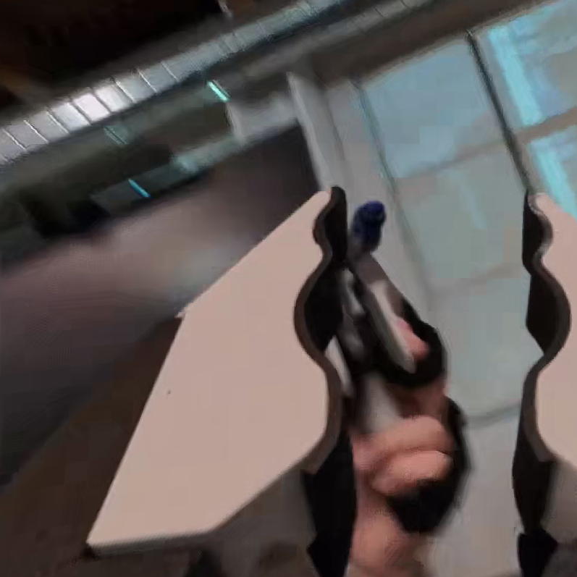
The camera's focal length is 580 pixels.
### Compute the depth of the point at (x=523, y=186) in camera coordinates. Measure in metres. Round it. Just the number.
2.8

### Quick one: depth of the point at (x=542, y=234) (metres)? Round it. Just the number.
0.1

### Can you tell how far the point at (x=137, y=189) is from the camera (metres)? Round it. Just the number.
1.9

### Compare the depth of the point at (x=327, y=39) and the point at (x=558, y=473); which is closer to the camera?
point at (x=558, y=473)

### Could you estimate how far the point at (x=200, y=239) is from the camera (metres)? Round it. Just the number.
1.8

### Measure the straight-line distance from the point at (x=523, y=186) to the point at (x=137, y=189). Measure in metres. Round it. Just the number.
1.9

